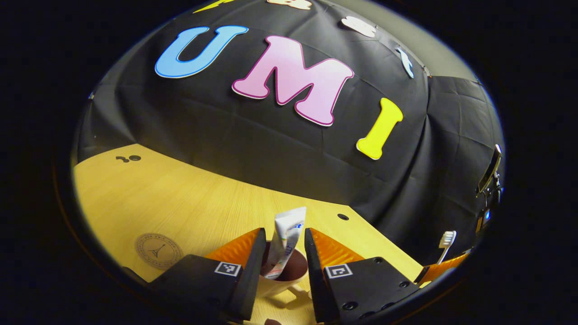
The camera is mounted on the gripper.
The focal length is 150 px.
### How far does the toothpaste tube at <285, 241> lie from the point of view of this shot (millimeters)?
In this image, the depth of the toothpaste tube at <285, 241> is roughly 127 millimeters.

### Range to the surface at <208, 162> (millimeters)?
The distance from the camera to the surface at <208, 162> is 484 millimeters.

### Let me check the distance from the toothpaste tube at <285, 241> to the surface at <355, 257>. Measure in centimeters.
The distance separating the toothpaste tube at <285, 241> and the surface at <355, 257> is roughly 7.2 centimeters.

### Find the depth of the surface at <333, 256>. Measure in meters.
Seen from the camera, the surface at <333, 256> lies at a depth of 0.084 meters.

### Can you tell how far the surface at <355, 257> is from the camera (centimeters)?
The depth of the surface at <355, 257> is 7.8 centimeters.

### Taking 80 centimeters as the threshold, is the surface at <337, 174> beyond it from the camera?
No.

